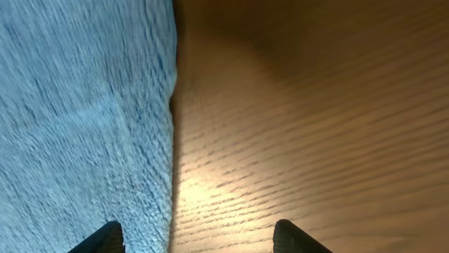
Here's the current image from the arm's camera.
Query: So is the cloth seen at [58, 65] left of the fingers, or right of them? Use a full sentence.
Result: To reach the cloth seen at [58, 65], the hand has to go left.
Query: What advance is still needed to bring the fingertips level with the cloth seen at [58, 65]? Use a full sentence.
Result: The along-axis distance from the fingertips to the cloth seen at [58, 65] works out to 7.6 centimeters.
